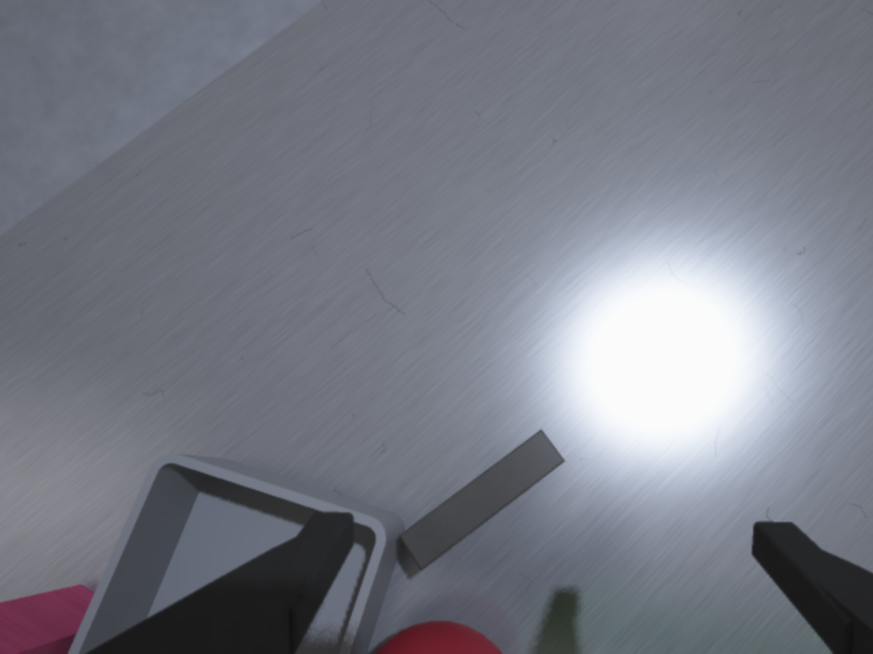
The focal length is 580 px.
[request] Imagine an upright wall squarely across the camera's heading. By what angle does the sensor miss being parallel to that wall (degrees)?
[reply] 73
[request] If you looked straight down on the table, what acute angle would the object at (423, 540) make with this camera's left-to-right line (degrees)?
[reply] 34
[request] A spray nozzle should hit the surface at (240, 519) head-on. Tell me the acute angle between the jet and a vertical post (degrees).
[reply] 0
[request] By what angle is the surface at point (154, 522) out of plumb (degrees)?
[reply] 0
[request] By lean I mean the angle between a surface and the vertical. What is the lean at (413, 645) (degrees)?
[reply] 26
